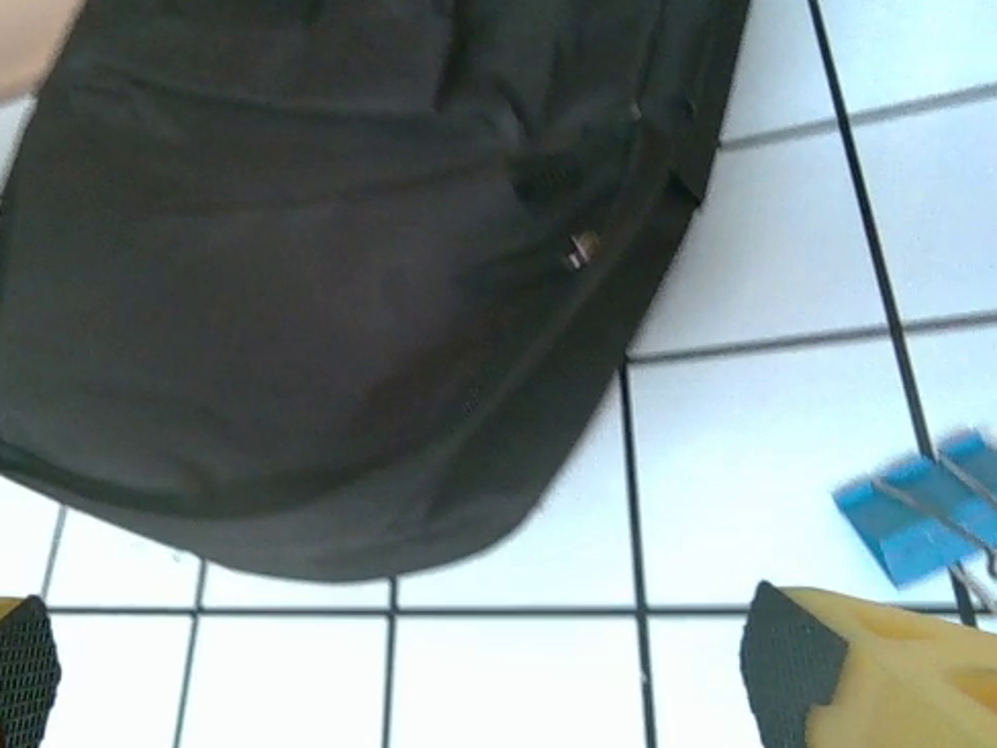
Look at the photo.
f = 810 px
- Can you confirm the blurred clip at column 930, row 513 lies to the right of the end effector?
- Yes.
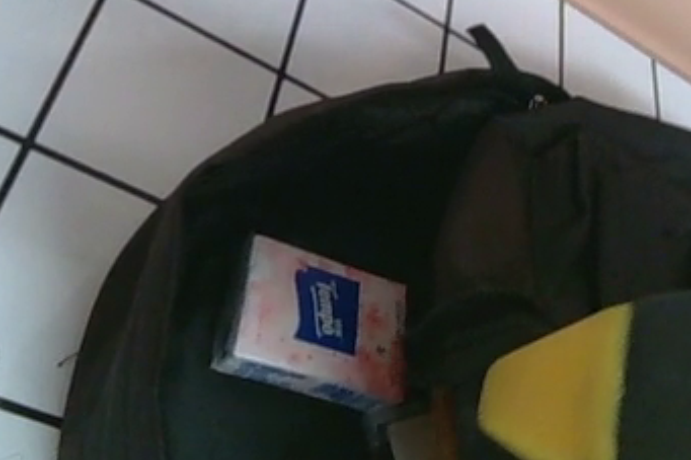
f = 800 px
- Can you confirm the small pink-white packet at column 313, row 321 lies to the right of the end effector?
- No.
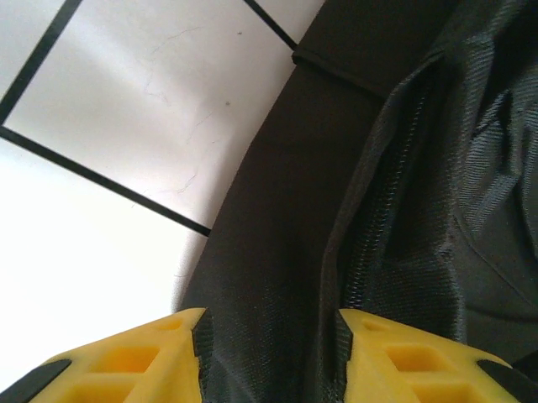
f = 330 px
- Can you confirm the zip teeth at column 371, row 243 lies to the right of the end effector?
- Yes.
